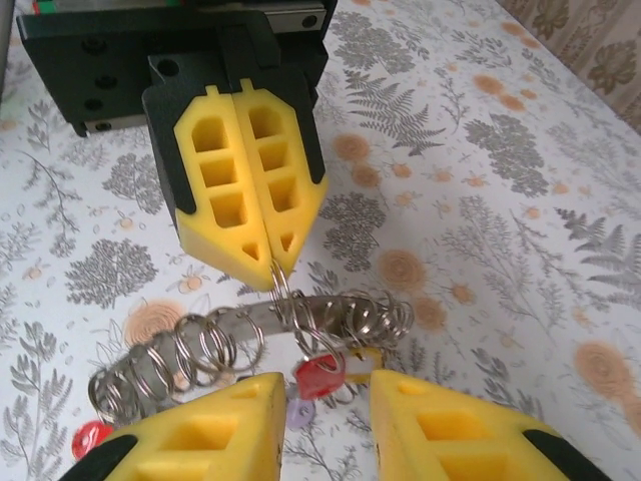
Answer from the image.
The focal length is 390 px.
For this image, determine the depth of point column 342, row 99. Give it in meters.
0.448
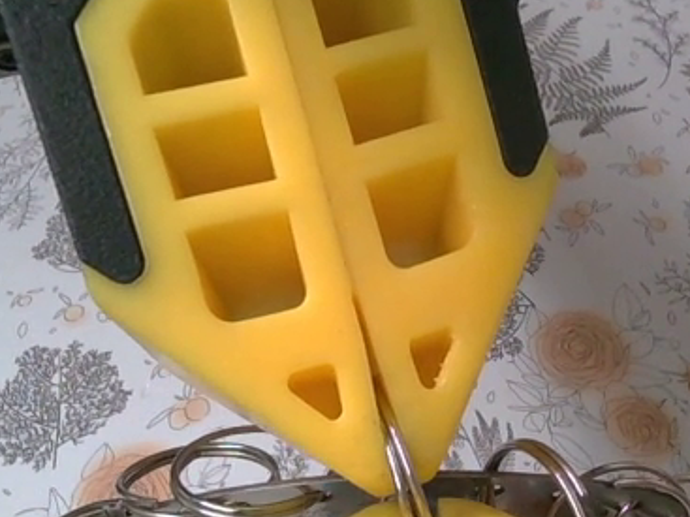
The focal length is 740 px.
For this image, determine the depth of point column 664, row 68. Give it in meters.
0.435
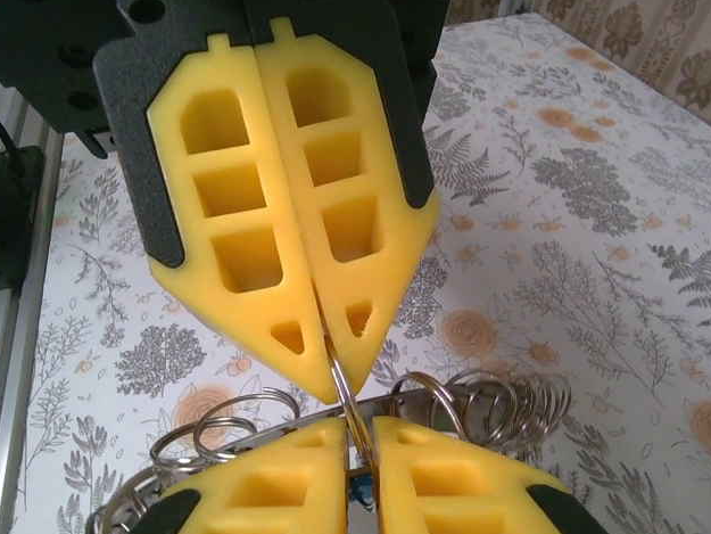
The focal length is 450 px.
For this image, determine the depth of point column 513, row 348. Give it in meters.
0.323
